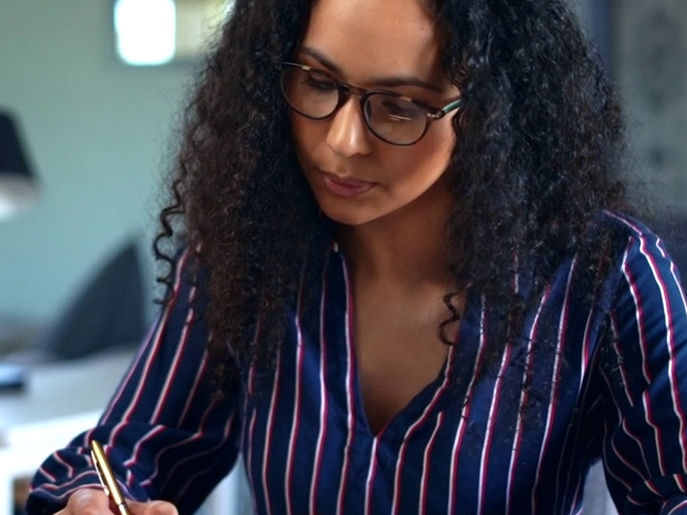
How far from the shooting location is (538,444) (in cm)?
135

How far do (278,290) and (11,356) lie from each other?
2.24 meters

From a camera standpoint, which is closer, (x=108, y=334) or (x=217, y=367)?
(x=217, y=367)

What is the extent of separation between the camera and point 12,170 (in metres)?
2.70

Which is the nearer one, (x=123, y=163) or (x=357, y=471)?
(x=357, y=471)

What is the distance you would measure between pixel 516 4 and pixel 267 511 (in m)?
0.55

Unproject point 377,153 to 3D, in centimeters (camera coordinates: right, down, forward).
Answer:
(3, -9, 128)

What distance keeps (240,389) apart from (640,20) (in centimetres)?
281

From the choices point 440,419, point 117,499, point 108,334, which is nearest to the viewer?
point 117,499

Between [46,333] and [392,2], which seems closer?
[392,2]

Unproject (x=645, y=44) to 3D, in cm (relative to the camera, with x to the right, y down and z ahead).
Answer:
(83, -59, 397)

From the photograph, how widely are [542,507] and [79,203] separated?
2.67m

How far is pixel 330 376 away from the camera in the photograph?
138 cm

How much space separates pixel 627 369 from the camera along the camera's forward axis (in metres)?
1.31

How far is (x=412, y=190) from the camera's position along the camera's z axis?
1320 millimetres

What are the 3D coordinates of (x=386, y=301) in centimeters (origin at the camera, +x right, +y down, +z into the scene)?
(4, 4, 143)

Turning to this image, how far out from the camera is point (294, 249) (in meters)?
1.44

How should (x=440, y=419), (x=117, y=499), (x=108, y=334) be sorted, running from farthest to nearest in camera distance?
(x=108, y=334) → (x=440, y=419) → (x=117, y=499)

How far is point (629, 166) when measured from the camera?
1529 mm

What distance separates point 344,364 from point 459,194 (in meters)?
0.20

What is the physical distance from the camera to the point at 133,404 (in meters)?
1.43

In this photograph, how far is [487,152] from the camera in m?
1.31

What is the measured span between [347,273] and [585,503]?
0.33 metres
